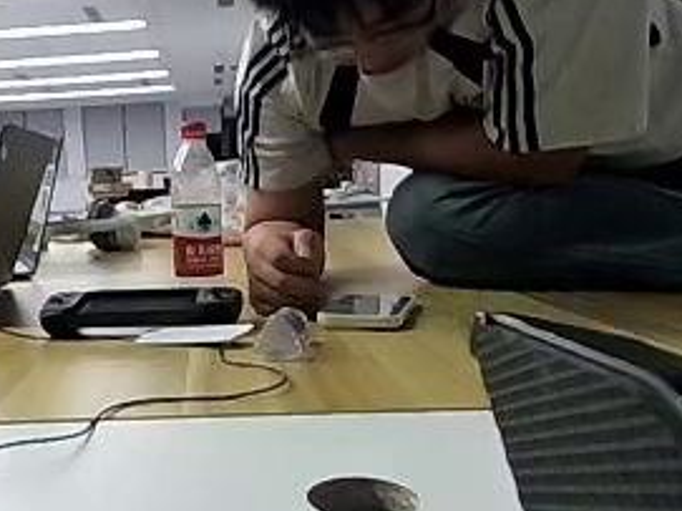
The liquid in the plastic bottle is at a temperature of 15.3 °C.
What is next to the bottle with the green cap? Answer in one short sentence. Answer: The bottle's cap is red, not green, and a dark handheld device lies on the desk near it.
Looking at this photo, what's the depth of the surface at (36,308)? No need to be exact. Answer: The camera is separated from the surface at (36,308) by 86 centimetres.
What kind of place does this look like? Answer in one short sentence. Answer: It looks like an indoor office or workspace with desks and ceiling lights.
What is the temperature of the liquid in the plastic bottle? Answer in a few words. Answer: 15.3 °C
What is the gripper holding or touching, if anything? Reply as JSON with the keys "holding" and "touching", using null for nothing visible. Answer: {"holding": null, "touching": null}
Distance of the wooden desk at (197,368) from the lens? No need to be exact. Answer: The range from the camera to the wooden desk at (197,368) is 59 centimetres.
